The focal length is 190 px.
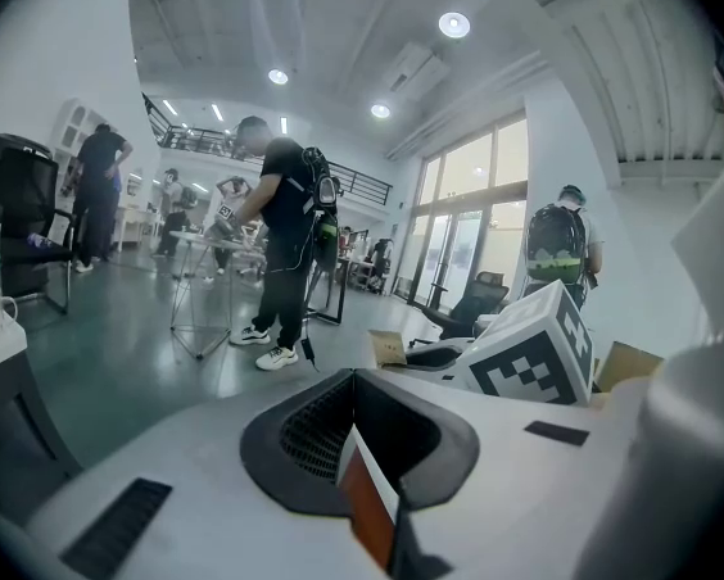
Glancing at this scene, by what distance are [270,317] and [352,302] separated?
2291mm

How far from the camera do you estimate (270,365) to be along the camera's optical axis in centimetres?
106.1

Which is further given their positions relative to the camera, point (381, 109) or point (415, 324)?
point (381, 109)

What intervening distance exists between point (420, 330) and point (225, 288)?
2.749m

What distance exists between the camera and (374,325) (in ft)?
8.194

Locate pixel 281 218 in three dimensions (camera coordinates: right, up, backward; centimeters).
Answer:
(-43.6, 38.7, -96.4)

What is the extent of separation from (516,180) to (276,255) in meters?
3.881

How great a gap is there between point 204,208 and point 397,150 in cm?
607.2

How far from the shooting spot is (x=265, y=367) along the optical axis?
1040 millimetres

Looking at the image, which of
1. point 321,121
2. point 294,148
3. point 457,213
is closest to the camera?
point 294,148

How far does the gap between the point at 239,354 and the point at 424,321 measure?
2979mm

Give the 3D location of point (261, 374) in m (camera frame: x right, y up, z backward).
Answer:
(-0.570, -0.492, -0.994)

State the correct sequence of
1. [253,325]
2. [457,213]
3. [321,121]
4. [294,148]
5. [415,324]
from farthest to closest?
[321,121] > [457,213] > [415,324] > [253,325] > [294,148]

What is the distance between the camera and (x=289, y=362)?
117.9 cm

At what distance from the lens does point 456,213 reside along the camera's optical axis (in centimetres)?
378.1

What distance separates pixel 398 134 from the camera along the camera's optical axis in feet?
15.723

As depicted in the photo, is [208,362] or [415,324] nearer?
[208,362]

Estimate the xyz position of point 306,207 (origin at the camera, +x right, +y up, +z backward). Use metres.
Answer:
(-0.296, 0.442, -0.955)

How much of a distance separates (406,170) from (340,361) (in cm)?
607.2

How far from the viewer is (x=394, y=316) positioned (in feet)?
10.627

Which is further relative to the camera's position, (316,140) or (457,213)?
(316,140)

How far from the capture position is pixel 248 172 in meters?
4.309

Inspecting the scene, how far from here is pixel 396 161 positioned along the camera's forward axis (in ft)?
19.216
